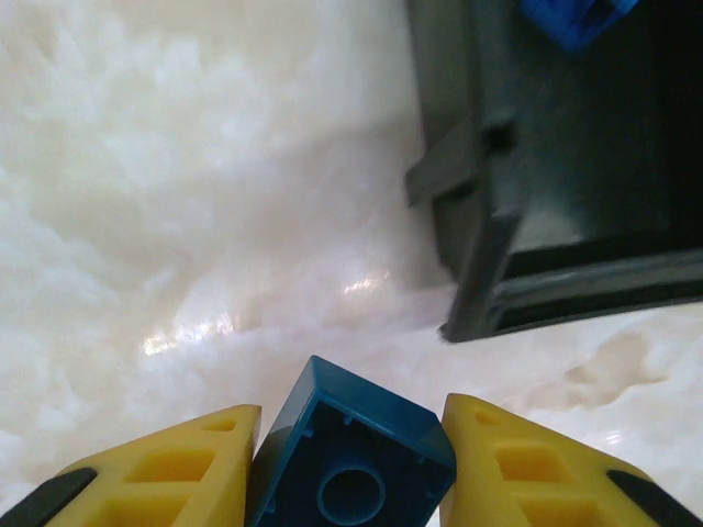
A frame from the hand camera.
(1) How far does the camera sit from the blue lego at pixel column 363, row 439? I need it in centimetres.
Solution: 8.0
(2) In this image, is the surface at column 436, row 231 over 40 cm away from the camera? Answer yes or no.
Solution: no
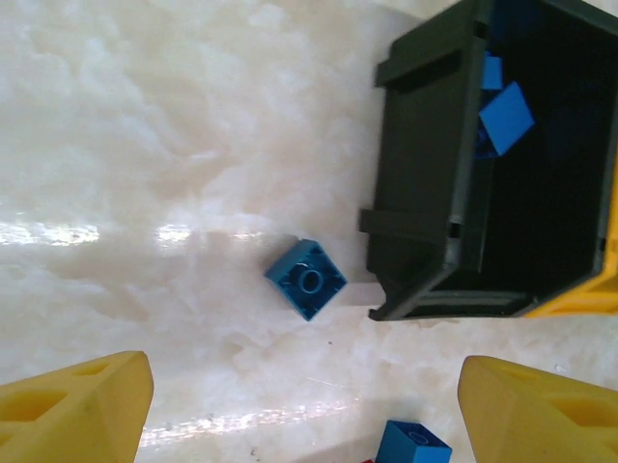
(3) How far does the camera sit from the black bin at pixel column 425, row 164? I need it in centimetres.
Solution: 19.2
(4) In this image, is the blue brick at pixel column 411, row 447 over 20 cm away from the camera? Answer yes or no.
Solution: yes
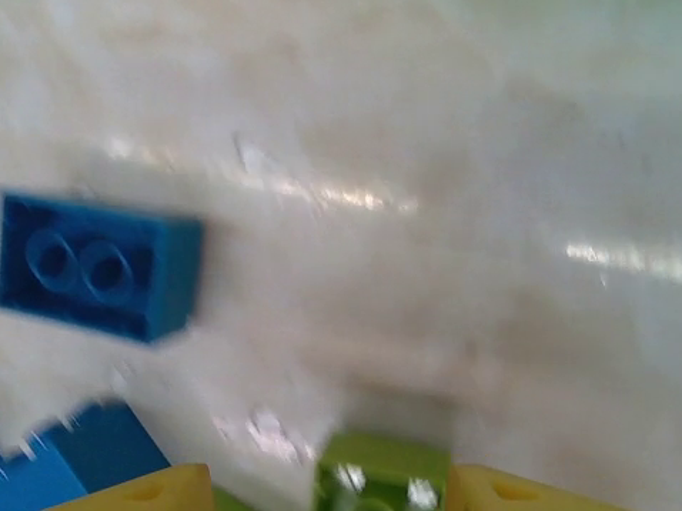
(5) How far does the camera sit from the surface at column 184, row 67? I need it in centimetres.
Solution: 15.1
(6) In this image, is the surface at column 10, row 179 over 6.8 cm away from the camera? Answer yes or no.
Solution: yes
